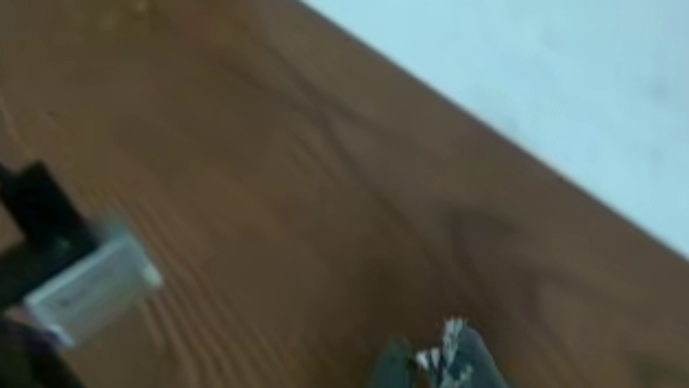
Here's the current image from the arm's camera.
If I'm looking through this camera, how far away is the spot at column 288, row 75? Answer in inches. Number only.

31

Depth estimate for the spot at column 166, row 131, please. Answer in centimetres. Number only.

75

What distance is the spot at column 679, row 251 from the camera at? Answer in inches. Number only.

21

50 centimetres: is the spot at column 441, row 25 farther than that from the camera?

yes

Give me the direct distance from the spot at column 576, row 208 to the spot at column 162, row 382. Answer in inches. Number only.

14

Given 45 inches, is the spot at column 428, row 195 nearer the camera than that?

yes

